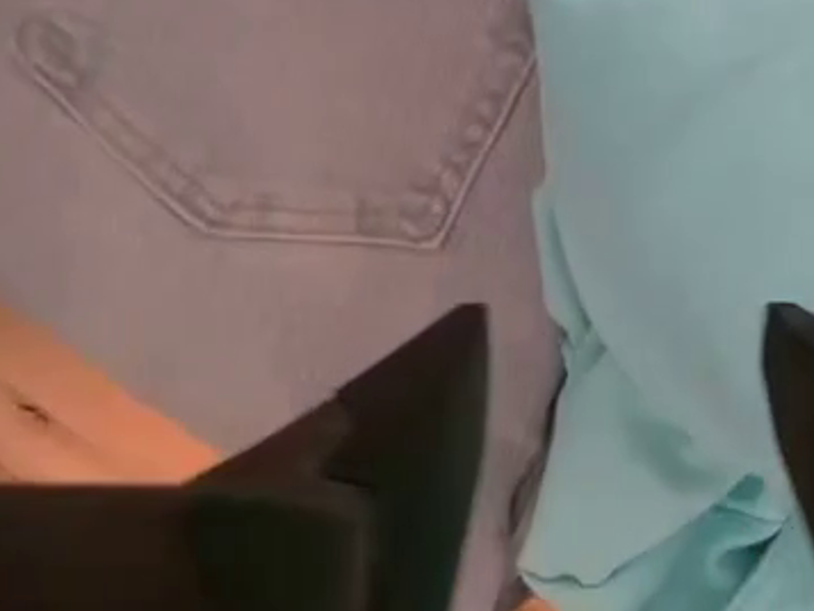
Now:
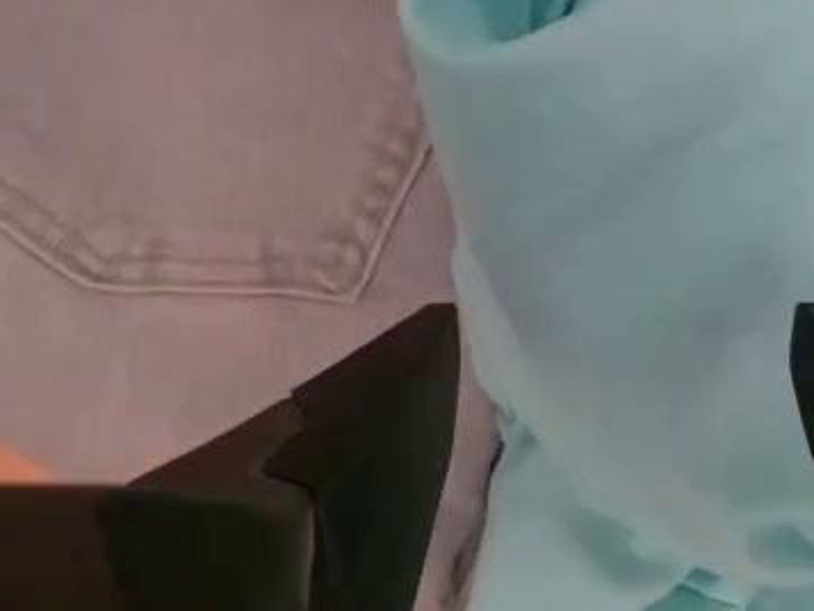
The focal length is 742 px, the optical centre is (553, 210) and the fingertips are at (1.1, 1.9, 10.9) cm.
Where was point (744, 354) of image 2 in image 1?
[778, 287]
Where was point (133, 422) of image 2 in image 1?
[230, 361]
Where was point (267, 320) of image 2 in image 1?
[357, 266]
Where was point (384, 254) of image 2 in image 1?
[465, 203]
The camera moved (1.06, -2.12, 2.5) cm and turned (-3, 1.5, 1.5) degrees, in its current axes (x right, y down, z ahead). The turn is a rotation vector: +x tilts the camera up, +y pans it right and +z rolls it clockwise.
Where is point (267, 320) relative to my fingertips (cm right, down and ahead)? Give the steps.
Match in image 1: (357, 266)
Lens distortion: small
With the camera's turn undone = (357, 266) rotated by (3, -1.5, -1.5) degrees = (338, 233)
Parallax in y = 233 - 320 = -87 px
Pixels from centre = 233 - 210 = 23 px
Depth = (focal length × move down - pixels from centre × move ahead) / parallax = (742 × (-2.12) - 23 × 2.5) / (-87) = (-1573.04 - 57.5) / (-87) = -1630.54 / (-87) = 18.7 cm
Right of the camera = (x - centre x) × depth / focal length = (267 - 553) × 18.7 / 742 = -7.2 cm
Down from the camera = (y - centre y) × depth / focal length = (320 - 210) × 18.7 / 742 = 2.8 cm
Offset = (right, down, depth) - fingertips = (-7.2, 2.8, 18.7) - (1.1, 1.9, 10.9) = (-8.3, 0.9, 7.8) cm
Would the fingertips close on that exact spot? no
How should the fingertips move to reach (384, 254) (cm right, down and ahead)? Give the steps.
Match in image 1: (465, 203)
Lens distortion: small
With the camera's turn undone = (465, 203) rotated by (3, -1.5, -1.5) degrees = (444, 167)
Parallax in y = 167 - 254 = -87 px
Pixels from centre = 167 - 210 = -43 px
Depth = (focal length × move down - pixels from centre × move ahead) / parallax = (742 × (-2.12) - (-43) × 2.5) / (-87) = (-1573.04 - (-107.5)) / (-87) = -1465.54 / (-87) = 16.8 cm
Right of the camera = (x - centre x) × depth / focal length = (384 - 553) × 16.8 / 742 = -3.8 cm
Down from the camera = (y - centre y) × depth / focal length = (254 - 210) × 16.8 / 742 = 1.0 cm
Offset = (right, down, depth) - fingertips = (-3.8, 1.0, 16.8) - (1.1, 1.9, 10.9) = (-4.9, -0.9, 5.9) cm
Would the fingertips close on that exact spot? no
